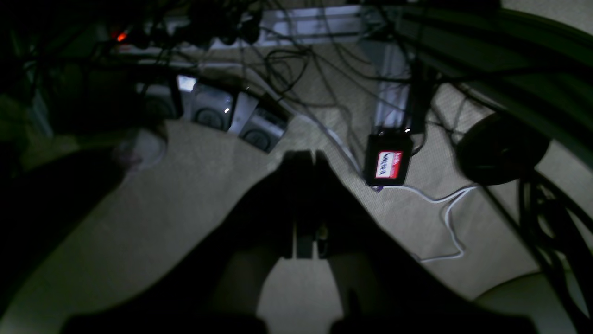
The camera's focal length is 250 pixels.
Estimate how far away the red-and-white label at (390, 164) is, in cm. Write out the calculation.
True size ≈ 5.9 cm
Edges: (376, 163), (399, 166)
Size in the image = sqrt((399 - 376)^2 + (166 - 163)^2) = 23 px
Distance = focal length * true size / size in the image = 250 * 5.9 / 23 = 64.1 cm
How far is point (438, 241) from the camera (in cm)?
92.1
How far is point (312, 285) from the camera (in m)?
1.059
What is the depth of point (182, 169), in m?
0.753
